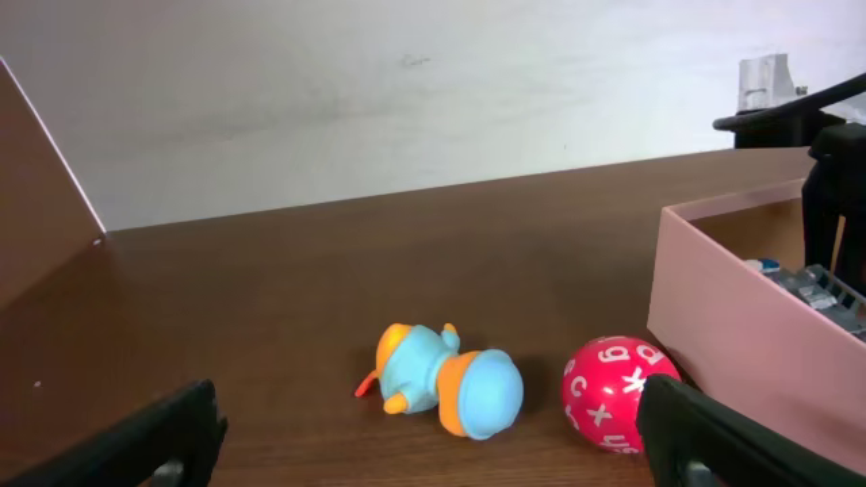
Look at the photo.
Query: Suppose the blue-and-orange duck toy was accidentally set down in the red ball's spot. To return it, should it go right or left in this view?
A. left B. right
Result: A. left
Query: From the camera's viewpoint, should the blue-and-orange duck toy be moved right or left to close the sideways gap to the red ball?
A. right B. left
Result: A. right
